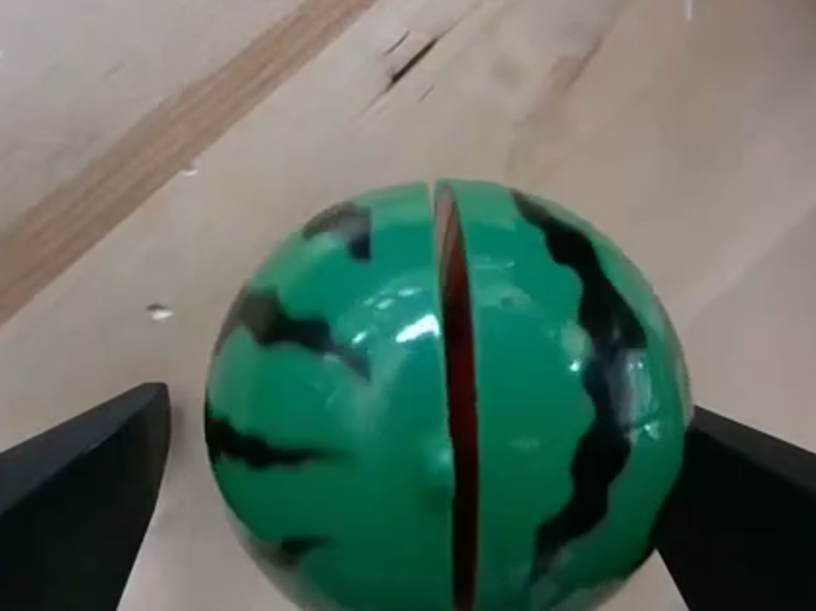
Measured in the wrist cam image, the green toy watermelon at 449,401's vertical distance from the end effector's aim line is 2.2 centimeters up.
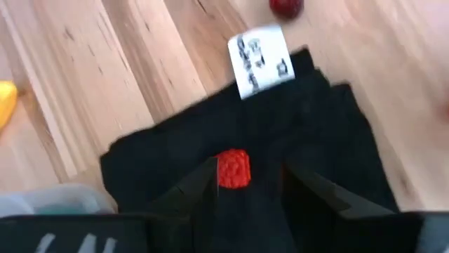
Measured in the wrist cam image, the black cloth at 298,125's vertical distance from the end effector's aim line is 1.0 centimeters up.
